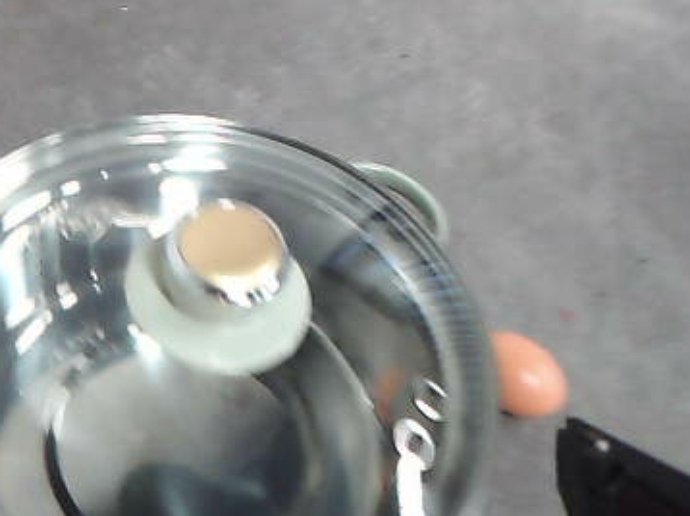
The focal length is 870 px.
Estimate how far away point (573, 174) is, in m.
0.672
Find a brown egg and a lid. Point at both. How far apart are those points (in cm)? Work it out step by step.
Brown egg: pixel (530, 380), depth: about 50.7 cm
Lid: pixel (201, 347), depth: about 31.6 cm
Gap in the image plane: about 18.0 cm
Depth gap = 50.7 - 31.6 = 19.1 cm
Distance = sqrt(gap in the image plane^2 + depth gap^2) = sqrt(18.0^2 + 19.1^2) = 26.2 cm
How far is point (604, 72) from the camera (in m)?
0.760
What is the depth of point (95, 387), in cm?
44.9
